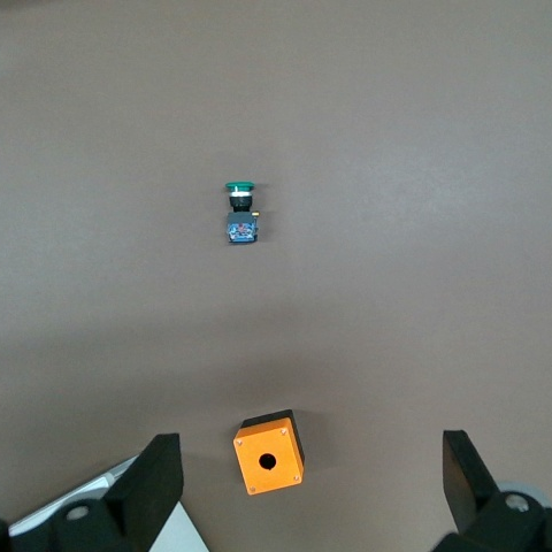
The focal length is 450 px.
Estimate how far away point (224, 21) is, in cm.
57.5
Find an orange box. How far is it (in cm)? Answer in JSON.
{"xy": [268, 449], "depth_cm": 56.2}
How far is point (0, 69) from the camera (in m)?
0.580
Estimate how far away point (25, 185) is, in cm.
59.3
